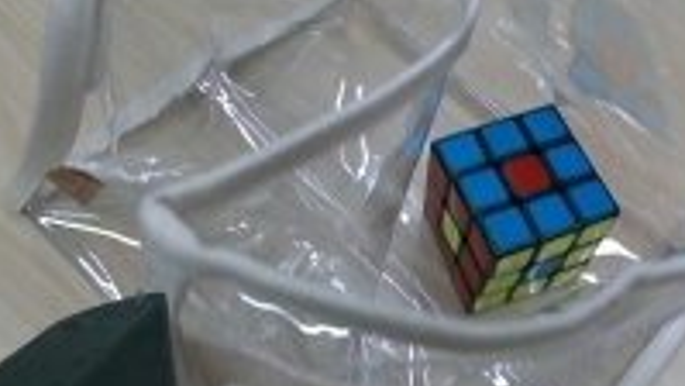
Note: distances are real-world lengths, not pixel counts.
As the crow flies, the spot at pixel x=549, y=160 to the spot at pixel x=194, y=74 is 182 mm.
Depth comparison of the spot at pixel x=46, y=153 and the spot at pixel x=345, y=342: the farther is the spot at pixel x=46, y=153.
The z-distance from the camera to the spot at pixel x=628, y=384 is 295 mm.
The spot at pixel x=607, y=160 is at a depth of 358 mm.
The range from the camera to the spot at pixel x=56, y=132 is 359 mm.
The depth of the spot at pixel x=549, y=160 is 287 mm.
